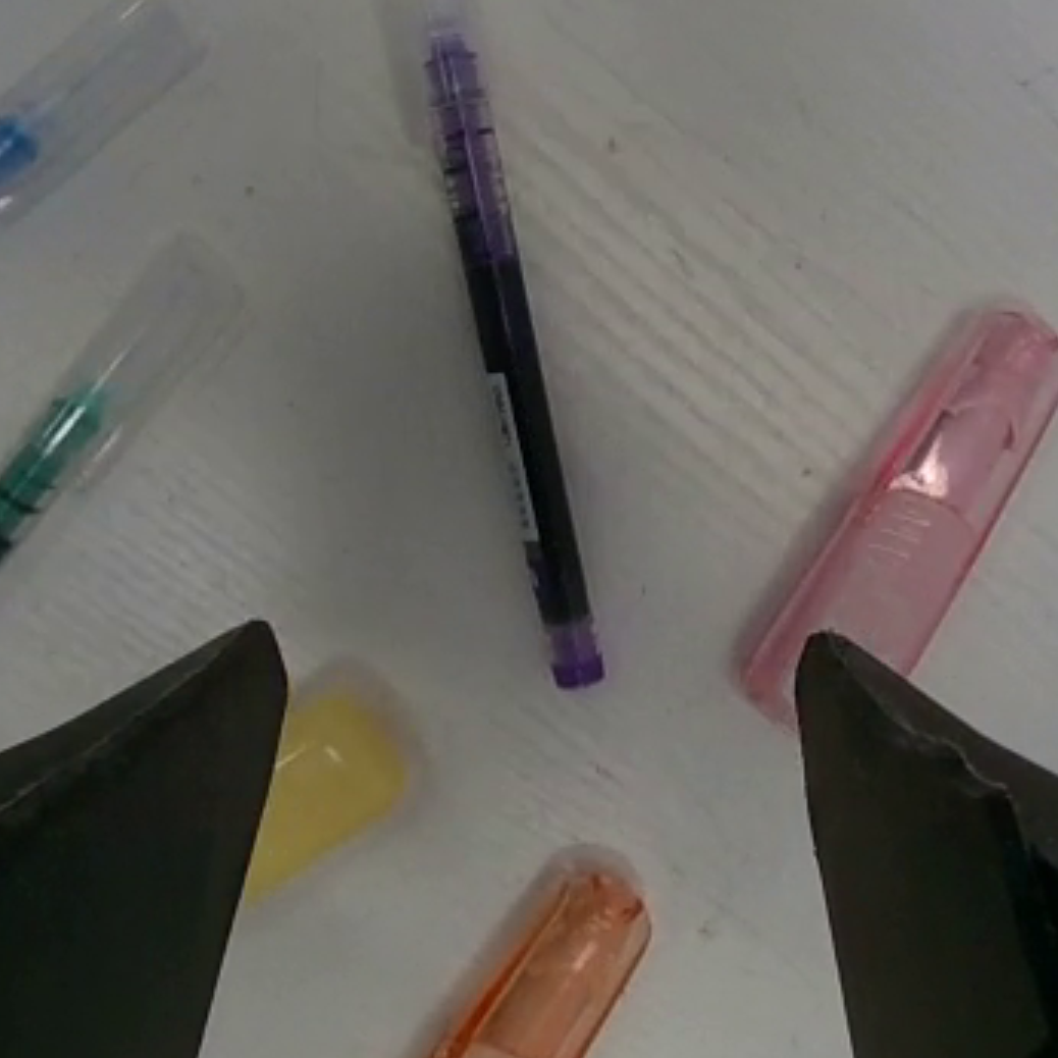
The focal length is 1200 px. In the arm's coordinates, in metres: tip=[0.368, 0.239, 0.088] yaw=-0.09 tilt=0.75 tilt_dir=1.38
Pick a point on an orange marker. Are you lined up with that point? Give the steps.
Orange marker: pixel (496, 1041)
Where the gripper would land if lowered straight down: (517, 564)
Error right in the image ≈ -0.004 m
Error up in the image ≈ -0.091 m
Image right, in the arm's axes = (cos(yaw), sin(yaw)) = (cos(-0.09), sin(-0.09)) = (0.996, -0.090)
Image up, in the arm's axes = (-sin(yaw), cos(yaw)) = (0.090, 0.996)
Move = error right * image right + error up * image up = -0.004 * (0.996, -0.090) + (-0.091) * (0.090, 0.996) = (-0.012, -0.090) m
Goal = tip + move = (0.368, 0.239) + (-0.012, -0.090) = (0.356, 0.149) m
Length of the move = sqrt((-0.012)^2 + (-0.090)^2) = 0.091 m
Lined up (within 0.02 m)? 0.091 >= 0.02, so no
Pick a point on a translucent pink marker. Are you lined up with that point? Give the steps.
Translucent pink marker: pixel (909, 506)
Where the gripper would land if lowered straight down: (517, 564)
Error right in the image ≈ 0.069 m
Error up in the image ≈ 0.011 m
Image right, in the arm's axes = (cos(yaw), sin(yaw)) = (cos(-0.09), sin(-0.09)) = (0.996, -0.090)
Image up, in the arm's axes = (-sin(yaw), cos(yaw)) = (0.090, 0.996)
Move = error right * image right + error up * image up = 0.069 * (0.996, -0.090) + 0.011 * (0.090, 0.996) = (0.070, 0.005) m
Goal = tip + move = (0.368, 0.239) + (0.070, 0.005) = (0.438, 0.244) m
Length of the move = sqrt(0.070^2 + 0.005^2) = 0.070 m
Lined up (within 0.02 m)? 0.070 >= 0.02, so no
